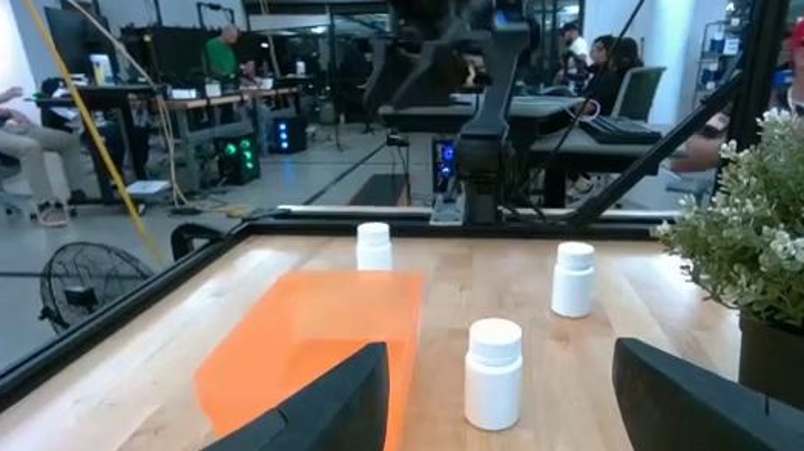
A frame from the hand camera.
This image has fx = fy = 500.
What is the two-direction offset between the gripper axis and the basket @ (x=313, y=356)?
It's 5.3 inches left and 6.6 inches down in the gripper's frame.
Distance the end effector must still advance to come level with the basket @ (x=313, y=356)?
Looks like 11.5 inches.
